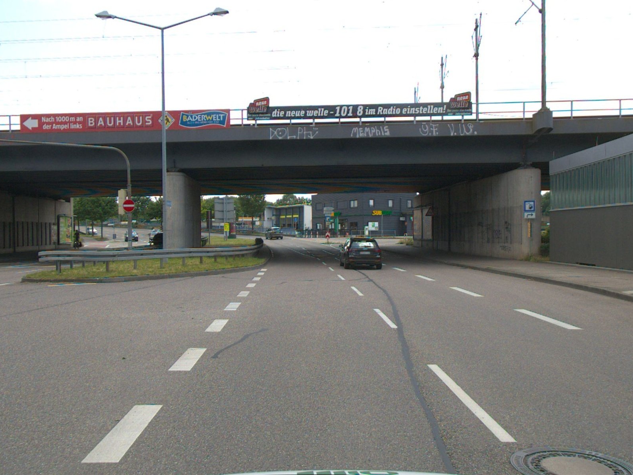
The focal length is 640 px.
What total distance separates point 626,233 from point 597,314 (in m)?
13.4

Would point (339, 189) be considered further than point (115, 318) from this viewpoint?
Yes

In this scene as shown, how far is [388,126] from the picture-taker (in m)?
34.3

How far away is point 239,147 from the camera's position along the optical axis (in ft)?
121

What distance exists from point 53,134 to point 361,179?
2060 cm

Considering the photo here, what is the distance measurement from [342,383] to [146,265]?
21.7 meters

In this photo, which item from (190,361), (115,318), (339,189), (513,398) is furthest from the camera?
(339,189)

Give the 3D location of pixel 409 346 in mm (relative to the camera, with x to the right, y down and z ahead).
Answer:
(1333, 1484, 9165)

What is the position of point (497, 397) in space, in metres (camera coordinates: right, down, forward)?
(1.76, 1.48, 6.24)

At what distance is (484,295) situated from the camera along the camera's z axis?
17.4 meters

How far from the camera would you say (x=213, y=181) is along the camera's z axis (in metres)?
46.7

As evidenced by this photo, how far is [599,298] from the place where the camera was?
16589 millimetres

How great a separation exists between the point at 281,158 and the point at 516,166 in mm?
13784

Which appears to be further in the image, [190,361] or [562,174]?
[562,174]

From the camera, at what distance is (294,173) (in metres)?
40.7

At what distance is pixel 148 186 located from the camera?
49862mm

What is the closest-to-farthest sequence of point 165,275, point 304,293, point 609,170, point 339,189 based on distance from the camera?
point 304,293 → point 165,275 → point 609,170 → point 339,189

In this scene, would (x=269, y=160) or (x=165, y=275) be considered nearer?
(x=165, y=275)

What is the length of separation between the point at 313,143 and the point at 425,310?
23882 mm

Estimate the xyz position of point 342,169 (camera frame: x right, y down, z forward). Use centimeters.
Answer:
(157, -389, 3846)

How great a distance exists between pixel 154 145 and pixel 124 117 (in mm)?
2205

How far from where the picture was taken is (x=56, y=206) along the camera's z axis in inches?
2437

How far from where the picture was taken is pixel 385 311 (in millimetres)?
13371
